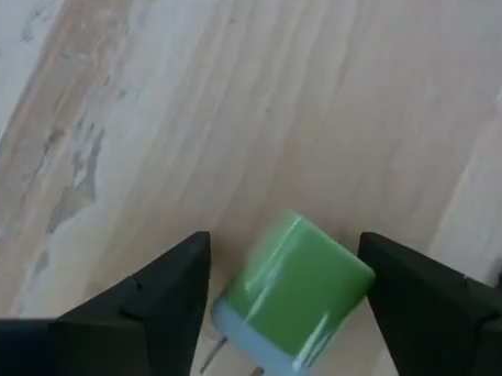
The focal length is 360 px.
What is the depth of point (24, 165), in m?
0.111
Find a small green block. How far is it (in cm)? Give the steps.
Position in the image: (294, 288)
Endpoints: (249, 355), (332, 240)
Size in pixels = √((332 - 249)² + (355 - 240)²) = 142 px
Physical size ≈ 3.4 cm
Depth = focal length × physical size / size in pixels = 360 × 3.4 / 142 = 8.6 cm
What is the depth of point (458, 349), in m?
0.063
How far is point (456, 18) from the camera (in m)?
0.104
